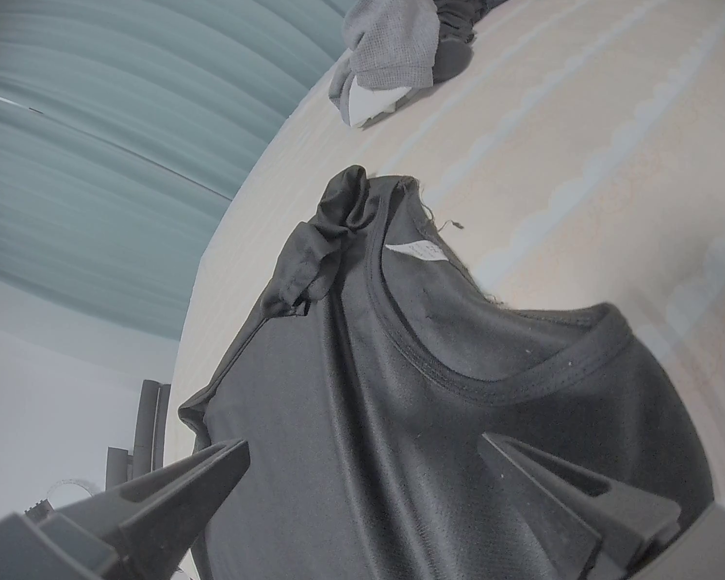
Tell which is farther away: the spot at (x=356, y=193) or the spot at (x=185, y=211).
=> The spot at (x=185, y=211)
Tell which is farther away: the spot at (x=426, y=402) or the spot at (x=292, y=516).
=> The spot at (x=292, y=516)
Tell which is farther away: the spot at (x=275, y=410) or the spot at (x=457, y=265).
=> The spot at (x=275, y=410)
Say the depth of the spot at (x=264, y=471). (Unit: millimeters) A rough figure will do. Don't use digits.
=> One hundred eighty-seven millimetres
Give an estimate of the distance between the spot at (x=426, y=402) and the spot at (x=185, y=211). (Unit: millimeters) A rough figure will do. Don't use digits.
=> One thousand seven hundred ninety-seven millimetres
